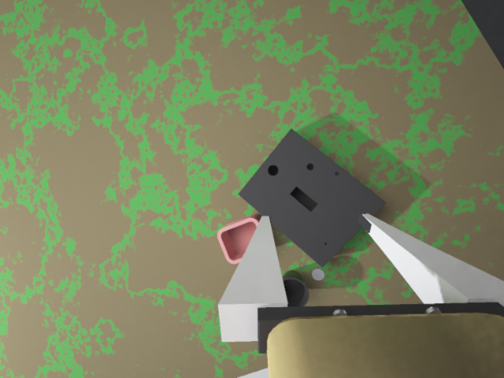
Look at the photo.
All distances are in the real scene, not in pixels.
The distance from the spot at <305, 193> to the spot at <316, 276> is 15.3 centimetres.
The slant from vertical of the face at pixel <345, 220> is 90 deg.
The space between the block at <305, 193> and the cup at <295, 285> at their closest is 3.7 centimetres.
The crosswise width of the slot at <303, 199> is 1.6 centimetres.
